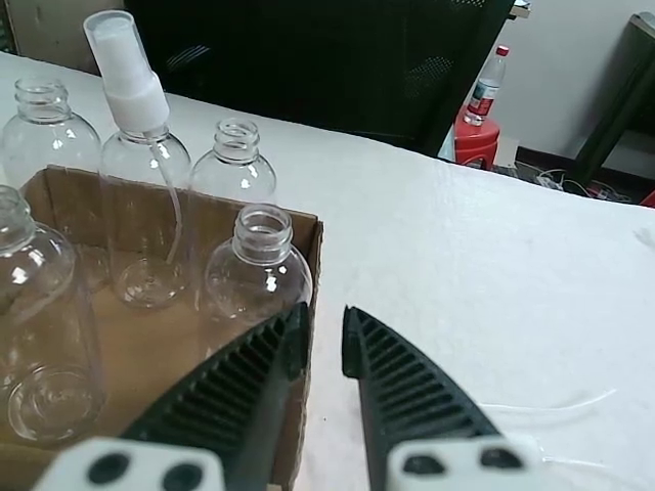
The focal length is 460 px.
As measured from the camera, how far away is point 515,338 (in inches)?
11.54

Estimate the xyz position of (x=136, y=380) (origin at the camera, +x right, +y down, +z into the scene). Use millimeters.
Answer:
(-94, 63, 217)

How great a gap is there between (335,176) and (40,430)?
275mm

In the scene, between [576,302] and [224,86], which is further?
[224,86]

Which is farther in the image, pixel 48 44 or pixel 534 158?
pixel 534 158

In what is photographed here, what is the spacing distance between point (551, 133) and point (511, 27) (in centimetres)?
57.8

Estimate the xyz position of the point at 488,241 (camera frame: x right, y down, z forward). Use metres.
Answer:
(0.121, -0.003, 0.369)

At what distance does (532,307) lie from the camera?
320 mm

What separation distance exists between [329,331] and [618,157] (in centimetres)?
238.4

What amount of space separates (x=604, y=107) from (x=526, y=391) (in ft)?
7.507

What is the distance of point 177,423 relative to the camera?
8.4 centimetres

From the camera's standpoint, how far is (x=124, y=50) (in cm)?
16.7

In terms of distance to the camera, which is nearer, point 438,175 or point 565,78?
point 438,175

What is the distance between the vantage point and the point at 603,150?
2.104m

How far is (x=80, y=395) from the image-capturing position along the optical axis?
196 mm

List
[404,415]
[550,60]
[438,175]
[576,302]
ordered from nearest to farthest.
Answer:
1. [404,415]
2. [576,302]
3. [438,175]
4. [550,60]

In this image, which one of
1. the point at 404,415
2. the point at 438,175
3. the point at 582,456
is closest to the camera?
the point at 404,415

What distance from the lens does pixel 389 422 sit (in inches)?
3.57

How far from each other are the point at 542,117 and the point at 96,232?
90.43 inches

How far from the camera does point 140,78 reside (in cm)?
17.5

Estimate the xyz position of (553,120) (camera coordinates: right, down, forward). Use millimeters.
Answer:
(1021, -595, 2187)

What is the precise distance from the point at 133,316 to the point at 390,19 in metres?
0.419

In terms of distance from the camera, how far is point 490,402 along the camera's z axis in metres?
0.252
